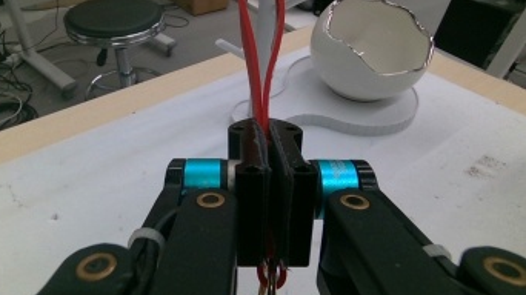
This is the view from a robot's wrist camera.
From where this photo was taken, how far away is the bowl at pixel column 371, row 39? Report lengths in mm. No need to be exact. Answer: 431
The bowl at pixel column 371, row 39 — how wide is it in reality? Report lengths in mm. No need to be exact. Answer: 127
